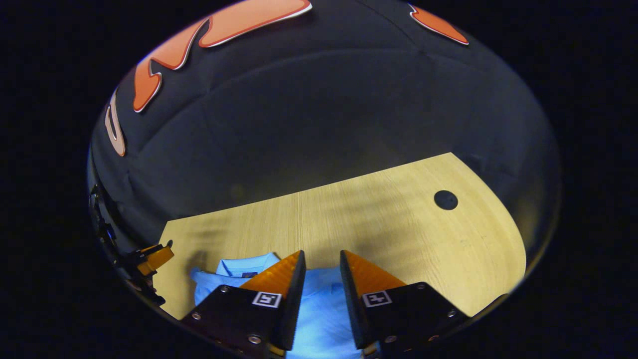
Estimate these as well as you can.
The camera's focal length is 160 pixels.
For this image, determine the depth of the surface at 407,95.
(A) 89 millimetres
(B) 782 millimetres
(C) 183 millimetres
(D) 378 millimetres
(C)
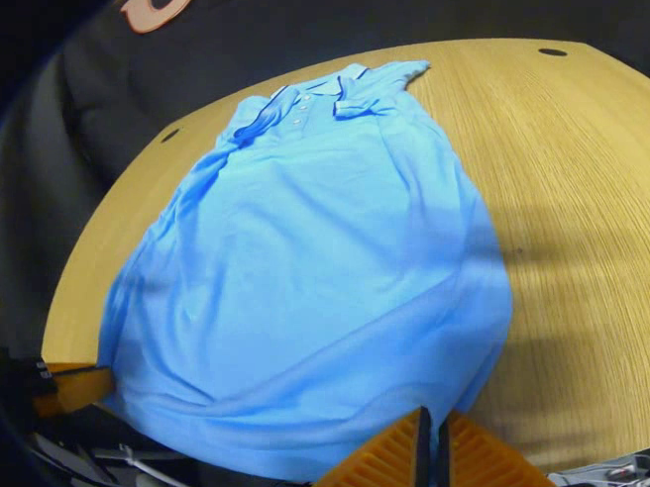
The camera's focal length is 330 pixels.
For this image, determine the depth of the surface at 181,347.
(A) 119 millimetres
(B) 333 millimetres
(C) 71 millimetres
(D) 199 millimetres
(D)
